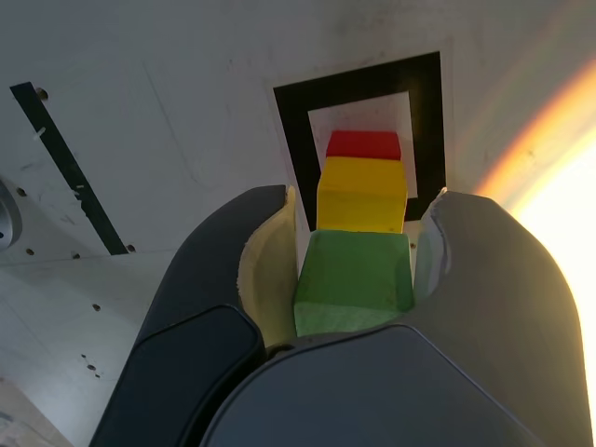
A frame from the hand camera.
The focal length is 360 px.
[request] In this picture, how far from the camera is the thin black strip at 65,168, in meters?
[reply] 0.289
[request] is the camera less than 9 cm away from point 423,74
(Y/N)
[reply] N
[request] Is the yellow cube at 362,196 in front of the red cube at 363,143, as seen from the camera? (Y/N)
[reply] Y
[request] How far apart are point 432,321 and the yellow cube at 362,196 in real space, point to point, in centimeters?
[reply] 11.2
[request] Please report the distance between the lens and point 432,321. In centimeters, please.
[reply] 6.4
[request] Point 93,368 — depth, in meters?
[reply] 0.444
